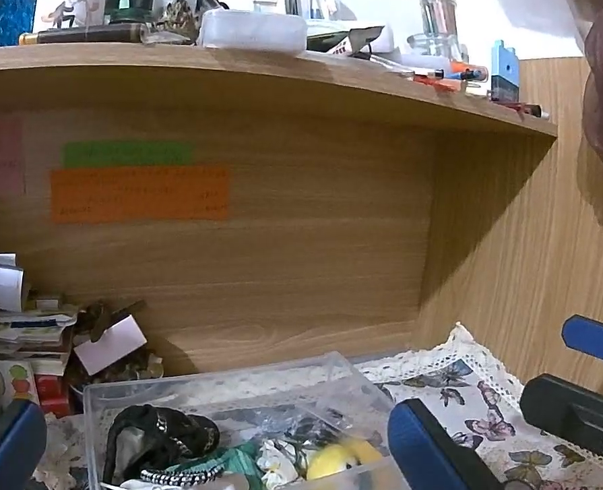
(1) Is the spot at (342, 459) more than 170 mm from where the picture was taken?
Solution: yes
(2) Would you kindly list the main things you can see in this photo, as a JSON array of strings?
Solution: ["wooden shelf", "paper notes", "clear plastic bin", "patterned cloth", "stack of papers and small items", "white translucent container", "pens and other stationery", "gripper fingers"]
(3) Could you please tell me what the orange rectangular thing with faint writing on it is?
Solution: It appears to be a strip of orange paper, like a note, stuck to the wooden panel.
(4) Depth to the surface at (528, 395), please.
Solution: Roughly 123 mm.
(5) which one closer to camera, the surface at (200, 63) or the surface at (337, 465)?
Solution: I'd say the surface at (200, 63).
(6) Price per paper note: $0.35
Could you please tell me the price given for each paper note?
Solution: The price given for each paper note is $0.35.
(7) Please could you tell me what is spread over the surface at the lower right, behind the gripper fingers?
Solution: It is a white cloth with a butterfly pattern and a lacy edge.
